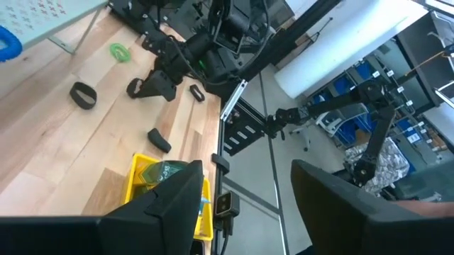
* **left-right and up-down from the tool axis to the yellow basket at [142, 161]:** 0.146 m left, then 0.116 m down
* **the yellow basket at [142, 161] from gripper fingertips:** 0.293 m
